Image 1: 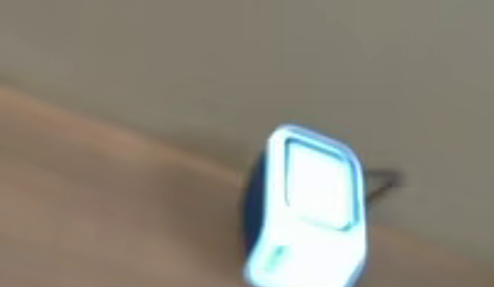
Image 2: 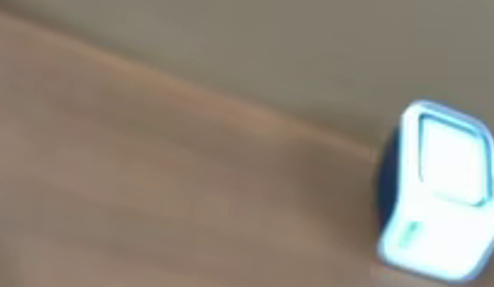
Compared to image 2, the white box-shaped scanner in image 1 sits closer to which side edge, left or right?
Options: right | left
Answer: left
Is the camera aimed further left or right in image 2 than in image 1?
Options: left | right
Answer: left
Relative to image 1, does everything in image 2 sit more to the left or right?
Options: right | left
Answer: right
